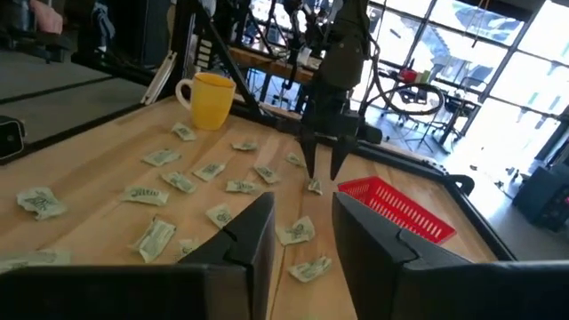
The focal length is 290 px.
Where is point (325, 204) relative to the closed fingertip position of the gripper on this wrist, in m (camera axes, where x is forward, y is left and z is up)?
(0.375, -0.062, -0.059)

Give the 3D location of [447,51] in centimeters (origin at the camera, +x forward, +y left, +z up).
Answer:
(389.8, -224.5, 145.8)

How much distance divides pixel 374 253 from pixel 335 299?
283 millimetres

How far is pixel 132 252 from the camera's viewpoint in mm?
294

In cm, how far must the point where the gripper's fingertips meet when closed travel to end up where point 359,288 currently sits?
3.6

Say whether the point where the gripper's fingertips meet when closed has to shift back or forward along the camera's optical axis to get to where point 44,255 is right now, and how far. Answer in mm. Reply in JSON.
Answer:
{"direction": "forward", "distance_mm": 149}

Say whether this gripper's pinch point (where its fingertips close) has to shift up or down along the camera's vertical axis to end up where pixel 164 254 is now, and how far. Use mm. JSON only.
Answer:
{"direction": "down", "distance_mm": 83}

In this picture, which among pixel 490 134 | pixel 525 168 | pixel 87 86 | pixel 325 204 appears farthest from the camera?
pixel 490 134

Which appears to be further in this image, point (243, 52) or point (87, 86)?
point (87, 86)

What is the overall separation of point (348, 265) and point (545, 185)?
145.58 inches

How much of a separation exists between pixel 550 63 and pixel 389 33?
206.6cm

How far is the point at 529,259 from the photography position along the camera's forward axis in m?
2.19

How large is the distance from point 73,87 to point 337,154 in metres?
2.77

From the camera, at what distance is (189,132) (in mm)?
563

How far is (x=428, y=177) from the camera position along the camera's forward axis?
0.73 meters

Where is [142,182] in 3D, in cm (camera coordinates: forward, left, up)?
(39.7, 19.2, -3.3)

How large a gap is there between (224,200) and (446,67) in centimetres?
444.3

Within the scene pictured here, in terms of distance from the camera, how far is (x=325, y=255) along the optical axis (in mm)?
374

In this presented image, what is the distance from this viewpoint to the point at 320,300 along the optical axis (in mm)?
310

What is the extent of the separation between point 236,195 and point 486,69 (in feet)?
15.21

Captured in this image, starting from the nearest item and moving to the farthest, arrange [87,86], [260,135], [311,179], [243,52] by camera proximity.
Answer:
[311,179]
[260,135]
[243,52]
[87,86]

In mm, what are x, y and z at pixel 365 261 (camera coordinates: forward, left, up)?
(74, -22, -27)

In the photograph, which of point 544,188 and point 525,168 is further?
point 525,168

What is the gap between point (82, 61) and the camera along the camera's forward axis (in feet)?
2.38

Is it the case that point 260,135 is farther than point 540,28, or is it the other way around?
point 540,28

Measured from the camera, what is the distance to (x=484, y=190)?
324.9 cm

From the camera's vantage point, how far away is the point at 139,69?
29.65 inches
